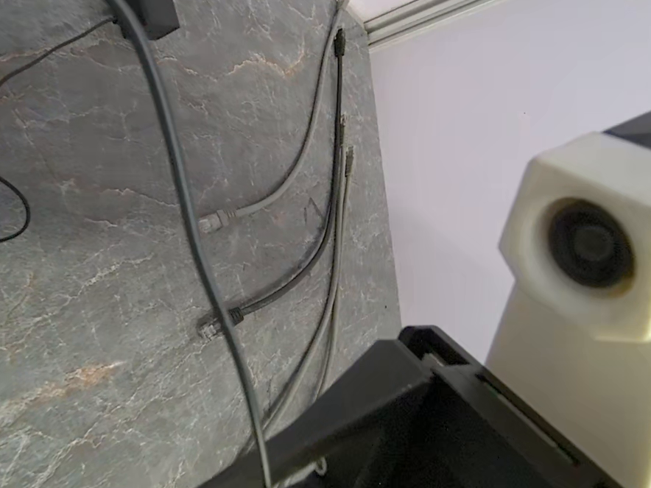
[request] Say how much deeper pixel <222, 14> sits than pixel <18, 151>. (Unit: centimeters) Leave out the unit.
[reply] 19.1
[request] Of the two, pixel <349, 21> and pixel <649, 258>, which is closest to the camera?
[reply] pixel <649, 258>
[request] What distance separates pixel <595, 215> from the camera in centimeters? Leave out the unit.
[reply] 11.1
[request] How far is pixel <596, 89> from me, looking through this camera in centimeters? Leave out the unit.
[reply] 71.4
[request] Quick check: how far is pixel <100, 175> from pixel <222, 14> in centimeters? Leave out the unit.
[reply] 21.5
